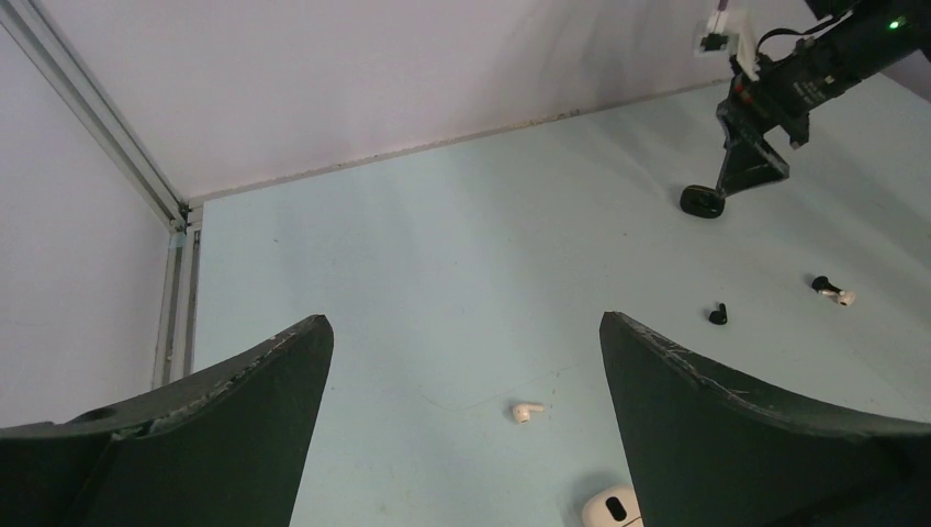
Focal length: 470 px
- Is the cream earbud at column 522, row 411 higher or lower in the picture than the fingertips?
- lower
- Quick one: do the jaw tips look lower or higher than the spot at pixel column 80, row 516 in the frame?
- higher
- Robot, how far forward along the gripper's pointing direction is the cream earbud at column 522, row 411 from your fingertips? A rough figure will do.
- about 4 inches
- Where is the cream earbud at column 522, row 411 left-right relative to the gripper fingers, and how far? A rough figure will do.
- right by 2 inches
